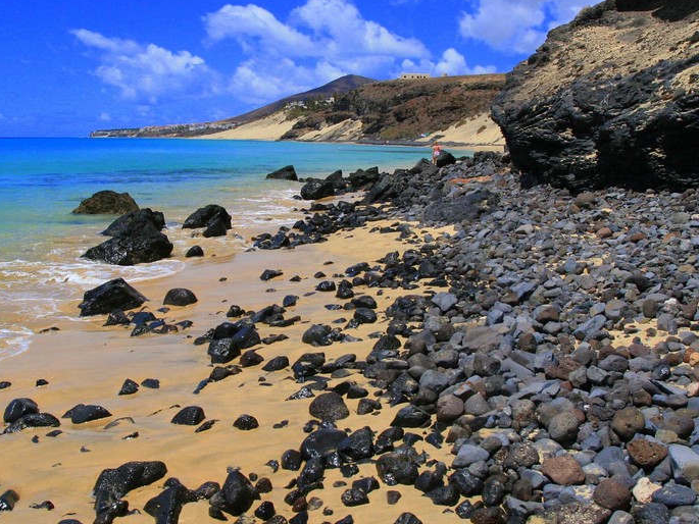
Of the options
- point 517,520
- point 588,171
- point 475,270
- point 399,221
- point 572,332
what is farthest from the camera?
point 399,221

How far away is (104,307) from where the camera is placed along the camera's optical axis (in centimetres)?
909

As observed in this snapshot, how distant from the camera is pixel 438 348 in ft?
19.8

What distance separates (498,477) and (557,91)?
36.5 feet

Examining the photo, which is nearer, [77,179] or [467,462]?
[467,462]

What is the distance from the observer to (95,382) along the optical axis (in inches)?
248

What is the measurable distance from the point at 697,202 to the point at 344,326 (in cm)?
561

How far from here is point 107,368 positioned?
6.70 metres

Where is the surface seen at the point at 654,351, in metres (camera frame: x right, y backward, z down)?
(2.31, -4.94, 0.68)

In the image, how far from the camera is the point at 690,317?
5.49 m

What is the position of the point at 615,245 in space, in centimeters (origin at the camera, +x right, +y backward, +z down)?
(332, -814, -21)

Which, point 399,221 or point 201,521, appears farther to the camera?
point 399,221

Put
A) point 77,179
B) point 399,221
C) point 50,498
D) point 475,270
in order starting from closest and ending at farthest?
point 50,498 < point 475,270 < point 399,221 < point 77,179

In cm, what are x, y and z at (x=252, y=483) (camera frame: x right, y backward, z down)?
(-63, -414, 144)

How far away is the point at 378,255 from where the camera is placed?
37.5 ft

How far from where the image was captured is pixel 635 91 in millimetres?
11463

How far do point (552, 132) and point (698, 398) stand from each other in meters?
9.41

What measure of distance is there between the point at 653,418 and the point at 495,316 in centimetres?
251

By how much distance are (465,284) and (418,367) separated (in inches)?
117

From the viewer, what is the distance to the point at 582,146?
12066 mm

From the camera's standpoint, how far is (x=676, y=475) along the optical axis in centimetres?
345

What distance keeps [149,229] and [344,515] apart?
11.3 metres

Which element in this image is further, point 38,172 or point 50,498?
point 38,172
